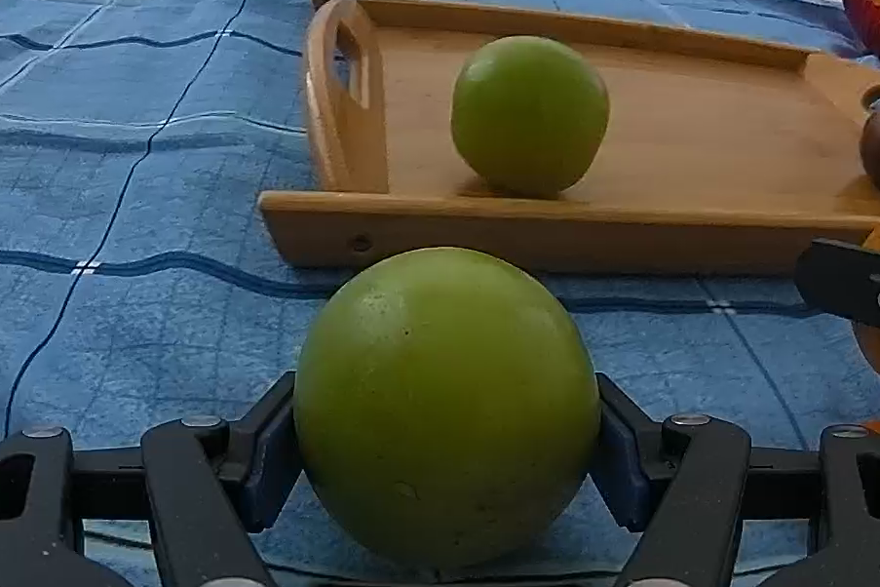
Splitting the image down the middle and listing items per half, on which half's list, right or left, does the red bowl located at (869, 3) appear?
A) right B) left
A

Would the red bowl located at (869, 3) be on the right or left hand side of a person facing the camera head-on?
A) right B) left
B

